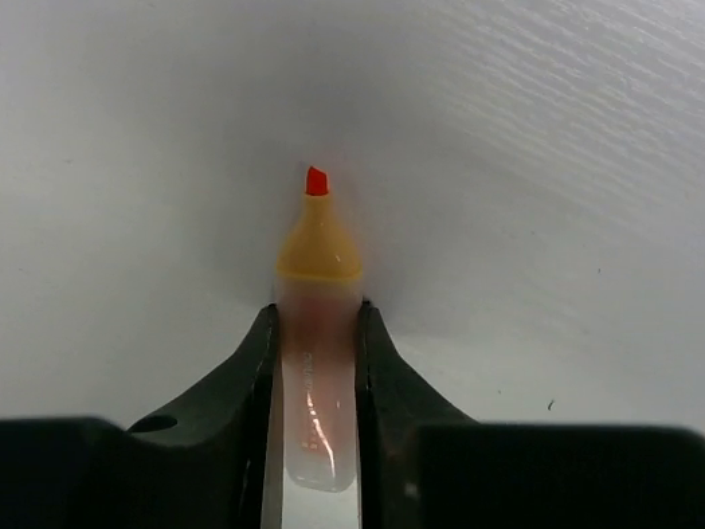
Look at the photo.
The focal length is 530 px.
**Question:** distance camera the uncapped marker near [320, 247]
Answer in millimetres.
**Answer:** 138 mm

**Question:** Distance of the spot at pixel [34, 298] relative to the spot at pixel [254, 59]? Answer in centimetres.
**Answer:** 10.7 cm

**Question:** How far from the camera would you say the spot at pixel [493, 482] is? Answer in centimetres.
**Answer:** 3.7 cm

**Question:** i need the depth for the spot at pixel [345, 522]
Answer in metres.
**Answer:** 0.196 m

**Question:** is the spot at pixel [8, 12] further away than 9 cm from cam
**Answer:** yes

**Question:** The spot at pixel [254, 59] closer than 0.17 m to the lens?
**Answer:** yes

